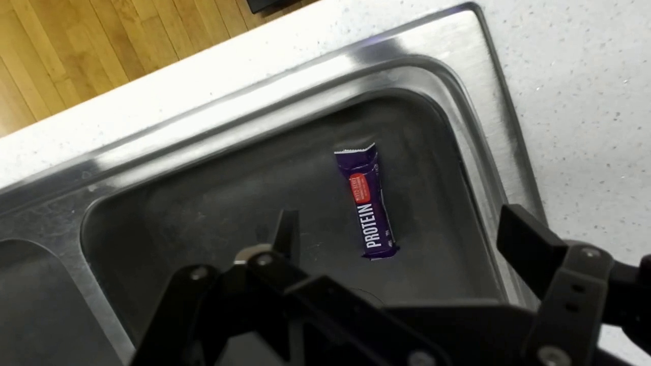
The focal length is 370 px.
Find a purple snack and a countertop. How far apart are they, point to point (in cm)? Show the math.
Purple snack: pixel (367, 208), depth: about 43.7 cm
Countertop: pixel (600, 126), depth: about 29.8 cm
Gap across the image: about 18.9 cm
Depth gap = 43.7 - 29.8 = 13.9 cm
Straight-line distance = sqrt(gap across the image^2 + depth gap^2) = sqrt(18.9^2 + 13.9^2) = 23.5 cm
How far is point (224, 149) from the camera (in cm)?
32.6
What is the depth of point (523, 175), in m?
0.309
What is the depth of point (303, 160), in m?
0.446
